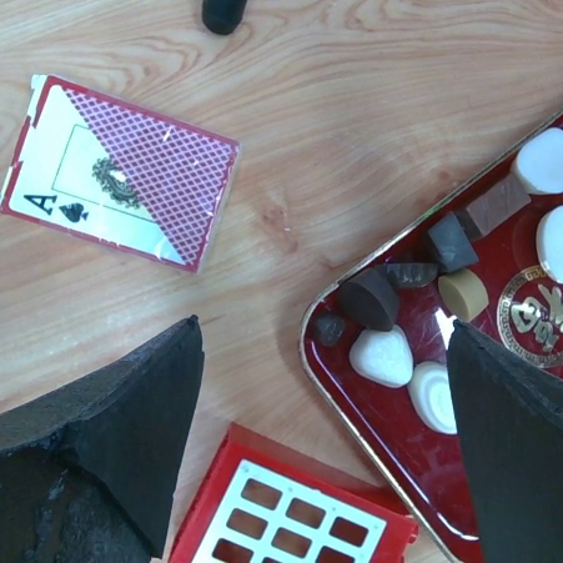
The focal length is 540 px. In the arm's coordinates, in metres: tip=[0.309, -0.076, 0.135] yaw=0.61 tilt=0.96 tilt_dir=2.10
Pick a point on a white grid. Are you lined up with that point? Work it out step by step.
White grid: pixel (291, 488)
Going straight down, the gripper lands at: (297, 319)
Offset right in the image ≈ -0.002 m
Offset up in the image ≈ -0.074 m
Image right, in the arm's axes = (cos(yaw), sin(yaw)) = (cos(0.61), sin(0.61)) = (0.820, 0.573)
Image up, in the arm's axes = (-sin(yaw), cos(yaw)) = (-0.573, 0.820)
Move = offset right × image right + offset up × image up = -0.002 × (0.820, 0.573) + (-0.074) × (-0.573, 0.820) = (0.041, -0.062) m
New position = tip + move = (0.309, -0.076) + (0.041, -0.062) = (0.350, -0.138) m
Distance to move = √(0.041² + (-0.062)²) = 0.074 m
Lined up (within 0.02 m)? 0.074 ≥ 0.02, so no
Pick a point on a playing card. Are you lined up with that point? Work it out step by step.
Playing card: pixel (119, 175)
Going straight down, the gripper lands at: (297, 319)
Offset right in the image ≈ -0.082 m
Offset up in the image ≈ 0.064 m
Image right, in the arm's axes = (cos(yaw), sin(yaw)) = (cos(0.61), sin(0.61)) = (0.820, 0.573)
Image up, in the arm's axes = (-sin(yaw), cos(yaw)) = (-0.573, 0.820)
Move = offset right × image right + offset up × image up = -0.082 × (0.820, 0.573) + 0.064 × (-0.573, 0.820) = (-0.104, 0.005) m
New position = tip + move = (0.309, -0.076) + (-0.104, 0.005) = (0.205, -0.071) m
Distance to move = √((-0.104)² + 0.005²) = 0.104 m
Lined up (within 0.02 m)? 0.104 ≥ 0.02, so no
